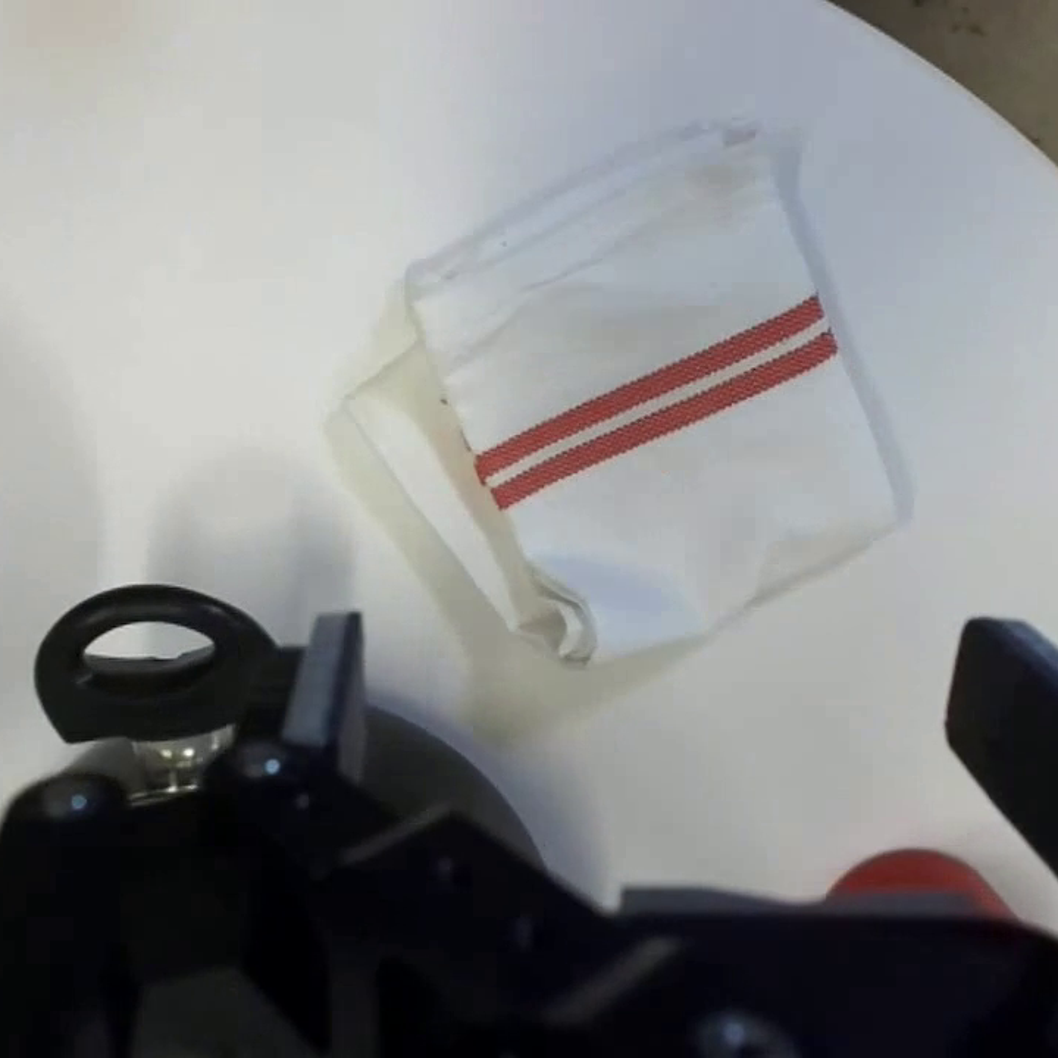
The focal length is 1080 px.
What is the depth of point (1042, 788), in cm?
13.8
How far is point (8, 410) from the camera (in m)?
0.437
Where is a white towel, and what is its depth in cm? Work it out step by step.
Position in the image: (661, 479)
Endpoints: (517, 211), (735, 611)
Size in the image = sqrt((735 - 517)^2 + (611 - 211)^2) = 456 px
Real size: about 18.6 cm
Depth = focal length * real size / size in the image = 1080 * 18.6 / 456 = 44.1 cm
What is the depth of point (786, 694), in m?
0.466
